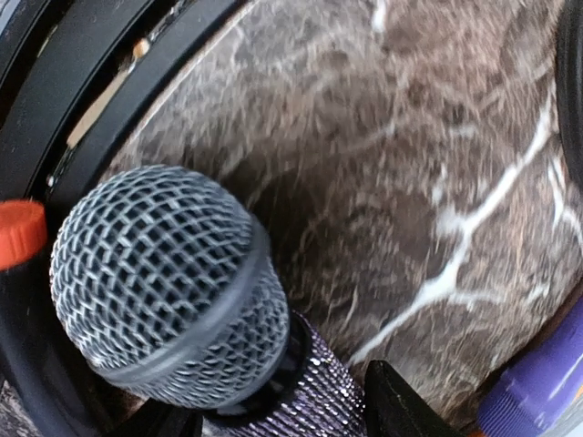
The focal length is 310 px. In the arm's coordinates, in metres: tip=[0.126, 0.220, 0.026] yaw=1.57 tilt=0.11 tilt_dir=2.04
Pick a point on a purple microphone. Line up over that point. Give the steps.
Purple microphone: at (168, 298)
Spot straight below the gripper: (279, 342)
Offset right in the picture ≈ -0.022 m
Offset up in the picture ≈ 0.051 m
Picture right, in the arm's axes = (cos(yaw), sin(yaw)) = (cos(1.57), sin(1.57)) = (0.001, 1.000)
Picture up, in the arm's axes = (-sin(yaw), cos(yaw)) = (-1.000, 0.001)
Move = offset right · picture right + offset up · picture up = -0.022 · (0.001, 1.000) + 0.051 · (-1.000, 0.001) = (-0.051, -0.022) m
Goal = tip + move = (0.126, 0.220) + (-0.051, -0.022) = (0.075, 0.198) m
Length of the move = √((-0.051)² + (-0.022)²) = 0.056 m
Already lined up (within 0.02 m)? 0.056 ≥ 0.02, so no
